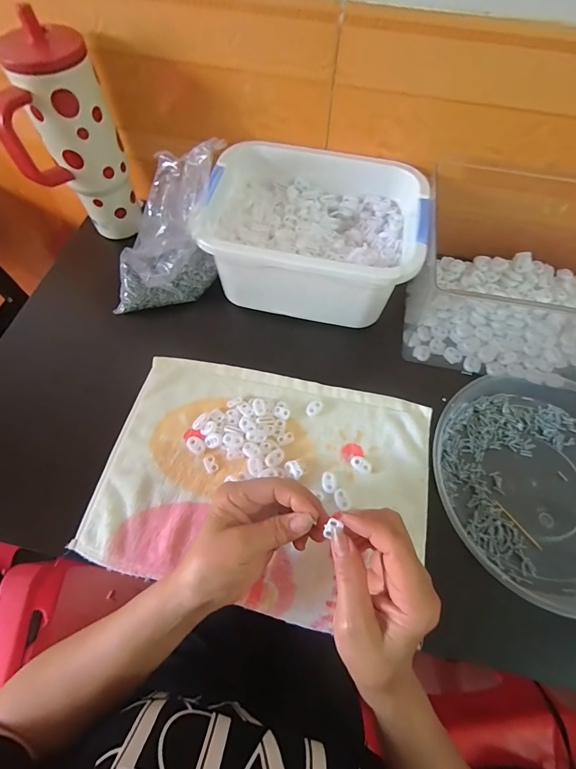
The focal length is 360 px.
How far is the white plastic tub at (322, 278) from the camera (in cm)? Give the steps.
Endpoints: (192, 231), (428, 231)
Physical size ~ 29.0 cm
Size in the image = 428 - 192 = 236 px
Depth = focal length * physical size / size in the image = 360 * 29.0 / 236 = 44.2 cm
